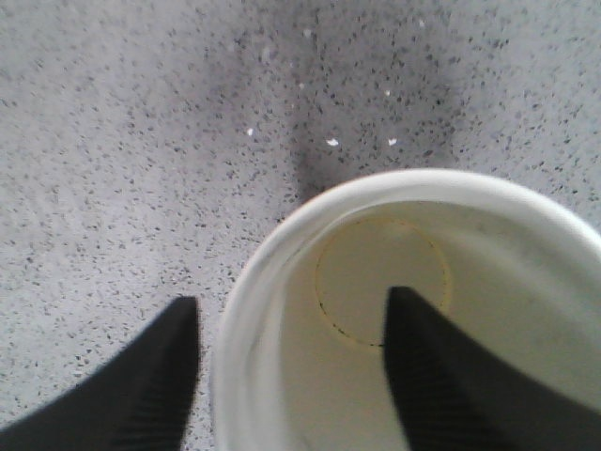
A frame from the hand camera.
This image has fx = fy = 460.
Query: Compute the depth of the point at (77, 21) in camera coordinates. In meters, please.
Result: 0.228 meters.
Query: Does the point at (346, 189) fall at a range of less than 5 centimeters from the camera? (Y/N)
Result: N.
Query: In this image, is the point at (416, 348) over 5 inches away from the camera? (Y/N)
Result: N.
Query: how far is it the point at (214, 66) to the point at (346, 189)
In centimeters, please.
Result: 14.5 centimeters.
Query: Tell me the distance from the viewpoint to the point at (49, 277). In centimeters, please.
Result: 22.9 centimeters.
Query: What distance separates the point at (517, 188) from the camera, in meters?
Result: 0.095 meters.
